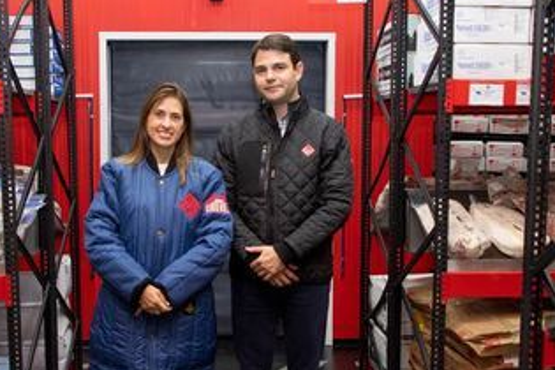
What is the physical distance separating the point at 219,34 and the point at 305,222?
2.61 meters

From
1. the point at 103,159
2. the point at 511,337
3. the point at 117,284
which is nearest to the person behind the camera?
the point at 117,284

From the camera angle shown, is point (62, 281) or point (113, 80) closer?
point (62, 281)

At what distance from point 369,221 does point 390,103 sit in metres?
0.85

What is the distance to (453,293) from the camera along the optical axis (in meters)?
3.13

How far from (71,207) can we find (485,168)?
2.28 m

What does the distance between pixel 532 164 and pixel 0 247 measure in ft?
6.74

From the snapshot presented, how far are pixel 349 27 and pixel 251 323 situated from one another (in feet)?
9.31

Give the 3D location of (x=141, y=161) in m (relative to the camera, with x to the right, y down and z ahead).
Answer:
(-0.49, -0.09, 2.85)

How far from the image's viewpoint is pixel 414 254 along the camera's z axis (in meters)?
3.53

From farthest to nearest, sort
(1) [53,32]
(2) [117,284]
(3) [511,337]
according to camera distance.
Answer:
1. (1) [53,32]
2. (3) [511,337]
3. (2) [117,284]

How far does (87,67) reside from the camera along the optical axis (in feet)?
17.0

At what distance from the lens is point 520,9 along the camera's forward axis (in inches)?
136

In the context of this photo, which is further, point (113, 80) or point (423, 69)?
point (113, 80)

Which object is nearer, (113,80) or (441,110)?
(441,110)

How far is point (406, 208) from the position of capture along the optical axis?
12.4ft

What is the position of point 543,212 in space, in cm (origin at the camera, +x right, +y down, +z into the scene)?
(71, 8, 221)

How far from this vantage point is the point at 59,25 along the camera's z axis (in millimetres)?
5045

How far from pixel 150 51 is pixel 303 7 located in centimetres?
104

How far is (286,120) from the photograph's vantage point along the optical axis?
3074mm

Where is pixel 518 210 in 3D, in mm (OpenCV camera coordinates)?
(1000, 110, 3418)

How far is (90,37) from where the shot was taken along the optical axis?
17.0ft

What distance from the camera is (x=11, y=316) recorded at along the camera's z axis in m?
3.10
